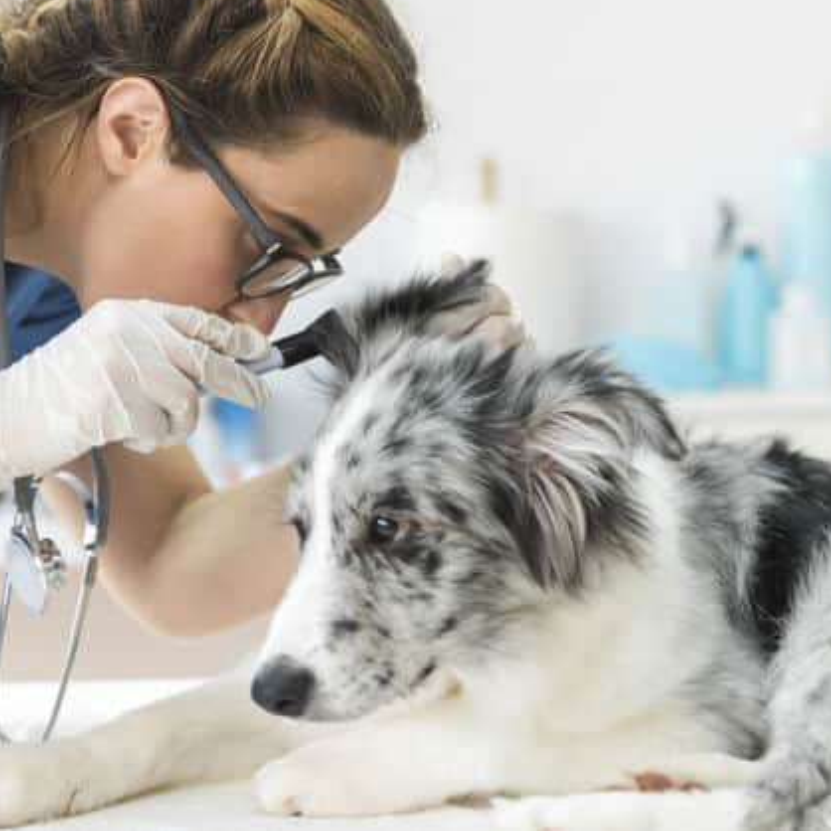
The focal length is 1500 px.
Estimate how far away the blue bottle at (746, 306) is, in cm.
366.0
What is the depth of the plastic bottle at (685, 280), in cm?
370.9
